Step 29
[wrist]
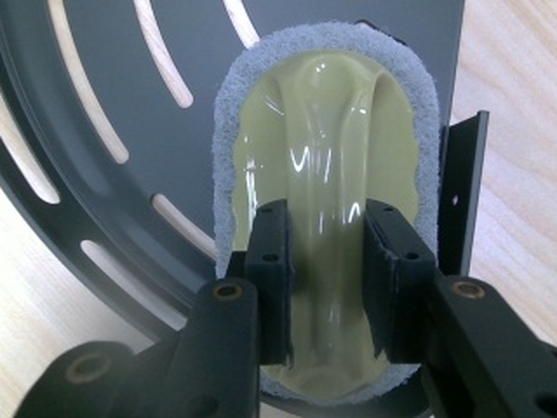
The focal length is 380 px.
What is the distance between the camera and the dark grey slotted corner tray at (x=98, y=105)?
180 mm from the camera.

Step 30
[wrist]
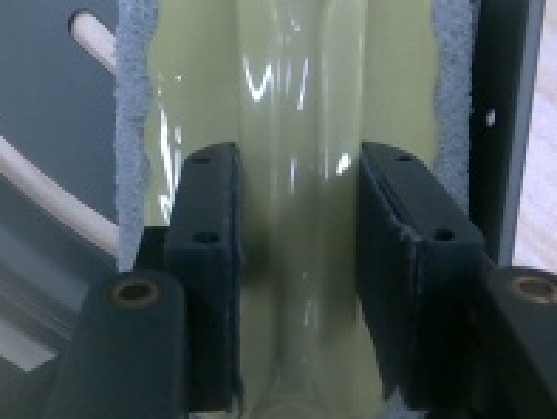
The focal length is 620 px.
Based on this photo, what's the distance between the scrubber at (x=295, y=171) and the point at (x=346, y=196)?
9 mm or so.

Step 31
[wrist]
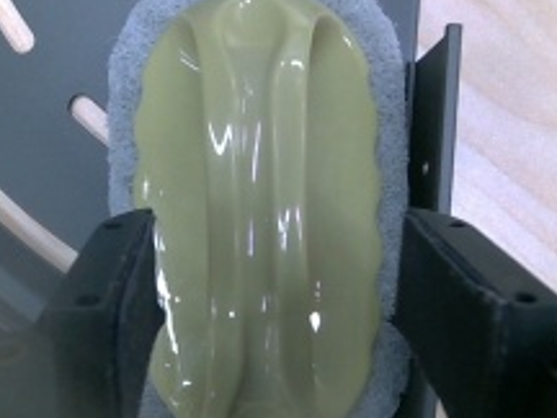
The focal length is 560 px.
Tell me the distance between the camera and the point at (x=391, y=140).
It's about 136 mm away.

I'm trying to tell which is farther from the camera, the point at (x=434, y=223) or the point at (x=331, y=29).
It's the point at (x=331, y=29).

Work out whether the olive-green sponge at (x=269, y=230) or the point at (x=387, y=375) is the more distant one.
That would be the point at (x=387, y=375).

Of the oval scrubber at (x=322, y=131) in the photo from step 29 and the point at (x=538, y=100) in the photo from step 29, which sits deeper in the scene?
Probably the point at (x=538, y=100) in the photo from step 29.

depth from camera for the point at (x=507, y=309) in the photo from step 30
Around 70 mm.

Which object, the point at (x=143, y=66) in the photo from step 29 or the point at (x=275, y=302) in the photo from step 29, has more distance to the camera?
The more distant is the point at (x=143, y=66) in the photo from step 29.

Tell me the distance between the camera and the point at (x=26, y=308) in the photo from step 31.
Close to 170 mm.

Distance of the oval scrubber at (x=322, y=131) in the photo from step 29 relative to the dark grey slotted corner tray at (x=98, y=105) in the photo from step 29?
Somewhere around 133 mm.

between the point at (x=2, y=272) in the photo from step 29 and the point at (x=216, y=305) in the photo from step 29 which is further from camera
The point at (x=2, y=272) in the photo from step 29 is farther.

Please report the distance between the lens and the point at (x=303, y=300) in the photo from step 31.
It's roughly 108 mm from the lens.

